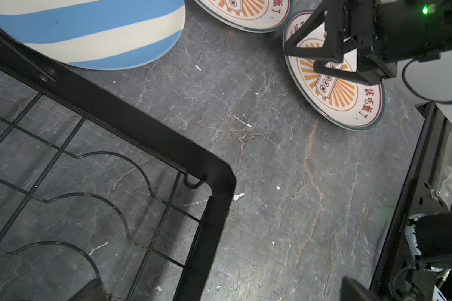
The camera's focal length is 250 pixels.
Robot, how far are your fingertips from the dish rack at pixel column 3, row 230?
Something like 0.17 metres.
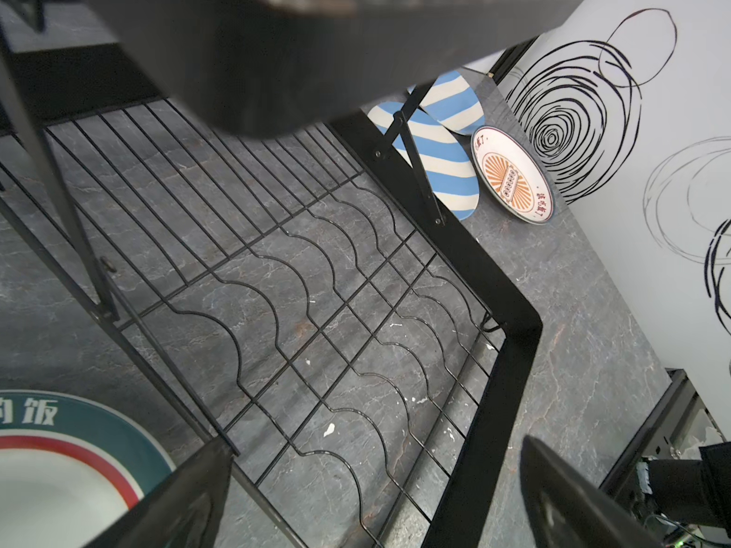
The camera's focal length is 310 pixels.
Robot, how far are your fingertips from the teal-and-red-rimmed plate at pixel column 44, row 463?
Something like 0.20 metres.
